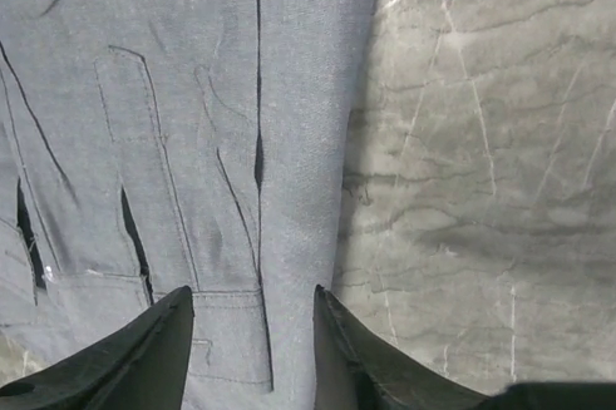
Quick sanity check: is the grey cloth at 148,94 closer than 5.3 in to the end effector tips?
yes
